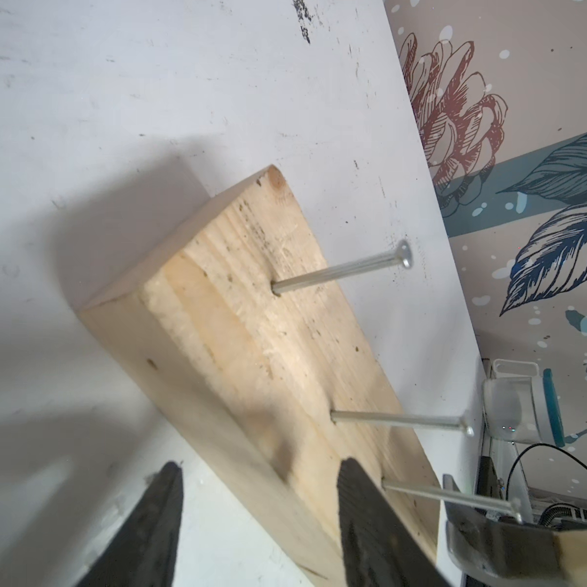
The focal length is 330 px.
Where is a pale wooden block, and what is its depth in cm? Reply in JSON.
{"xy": [250, 330], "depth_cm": 10.1}
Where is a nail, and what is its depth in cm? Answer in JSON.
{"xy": [453, 495], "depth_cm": 13.0}
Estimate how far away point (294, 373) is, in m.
0.113
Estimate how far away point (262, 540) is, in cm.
14.1
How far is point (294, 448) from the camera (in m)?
0.107
